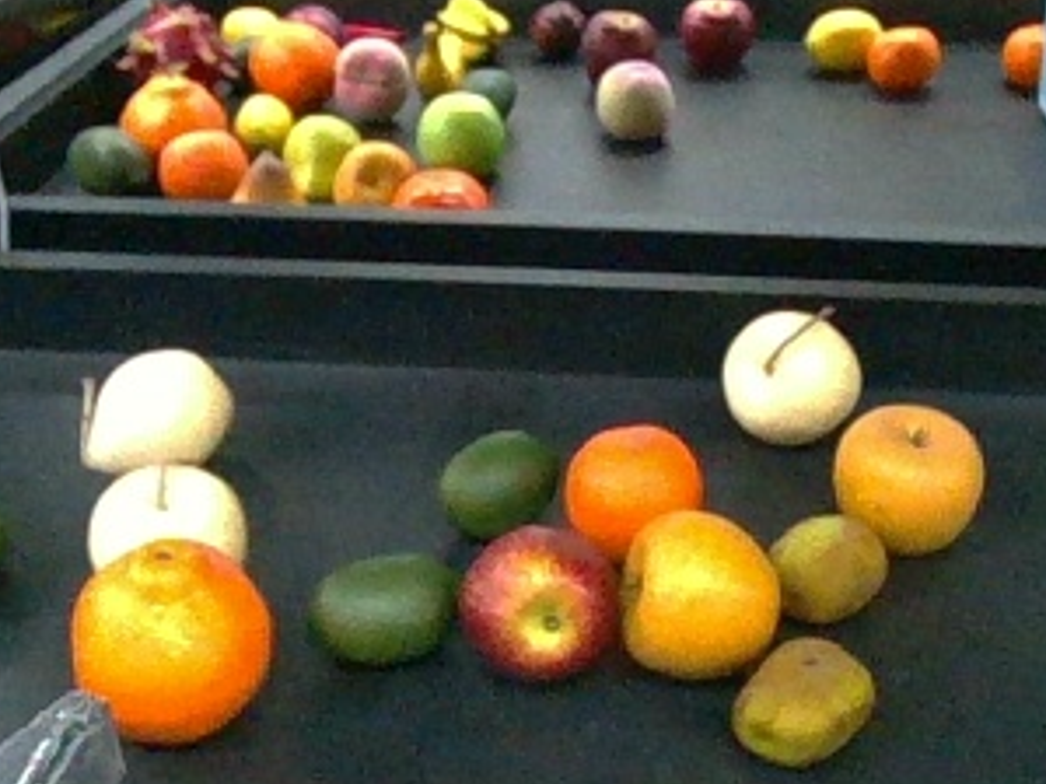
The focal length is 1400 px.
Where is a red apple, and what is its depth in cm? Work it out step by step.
Location: (540, 593)
Endpoints: (486, 549), (597, 660)
Size in the image = √((597 − 486)² + (660 − 549)²) = 157 px
Real size ≈ 8.2 cm
Distance = focal length × real size / size in the image = 1400 × 8.2 / 157 = 73.1 cm
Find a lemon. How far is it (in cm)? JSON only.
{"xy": [844, 36], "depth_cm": 179.1}
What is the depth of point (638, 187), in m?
1.444
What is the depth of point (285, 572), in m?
0.821
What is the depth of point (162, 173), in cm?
132.7
